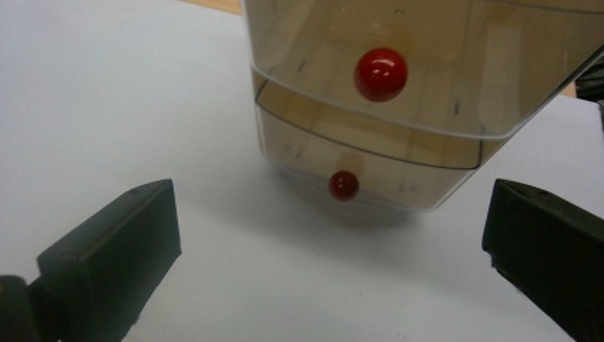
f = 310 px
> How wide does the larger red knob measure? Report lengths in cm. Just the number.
1.6
